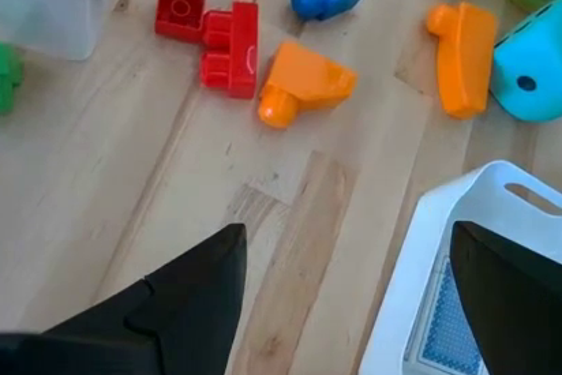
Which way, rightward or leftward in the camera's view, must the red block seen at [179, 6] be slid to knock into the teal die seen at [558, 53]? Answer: rightward
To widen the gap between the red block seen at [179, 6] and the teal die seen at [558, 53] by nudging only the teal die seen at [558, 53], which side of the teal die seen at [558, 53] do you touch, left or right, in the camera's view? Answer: left
